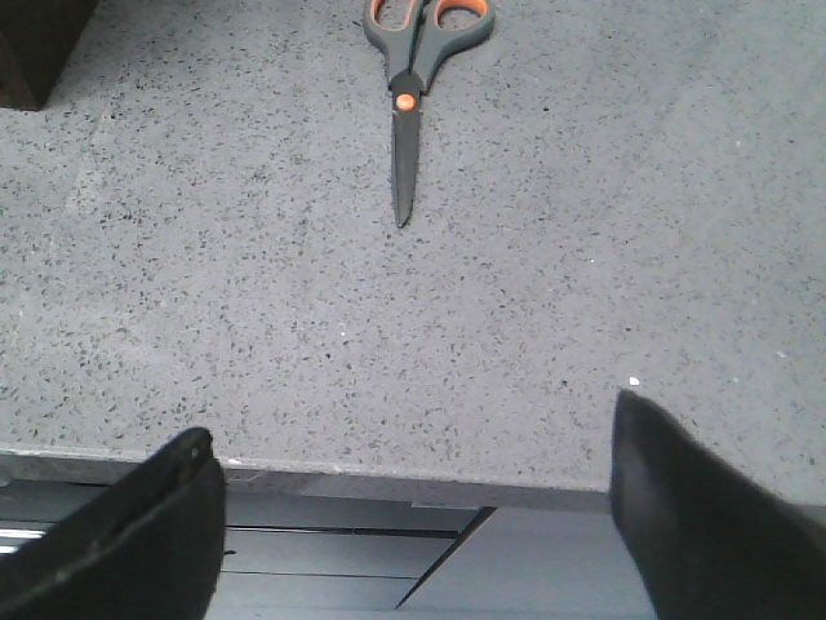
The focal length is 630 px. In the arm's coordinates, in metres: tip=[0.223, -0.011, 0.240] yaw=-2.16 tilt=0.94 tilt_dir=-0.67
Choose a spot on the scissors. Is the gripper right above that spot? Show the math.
Scissors: pixel (416, 78)
Going straight down, the gripper lands at: (388, 588)
Offset right in the image ≈ 0.012 m
Offset up in the image ≈ 0.262 m
Image right, in the arm's axes = (cos(yaw), sin(yaw)) = (cos(-2.16), sin(-2.16)) = (-0.556, -0.831)
Image up, in the arm's axes = (-sin(yaw), cos(yaw)) = (0.831, -0.556)
Move = offset right × image right + offset up × image up = 0.012 × (-0.556, -0.831) + 0.262 × (0.831, -0.556) = (0.211, -0.156) m
New position = tip + move = (0.223, -0.011) + (0.211, -0.156) = (0.434, -0.167) m
Distance to move = √(0.211² + (-0.156)²) = 0.262 m
Lined up (within 0.02 m)? 0.262 ≥ 0.02, so no
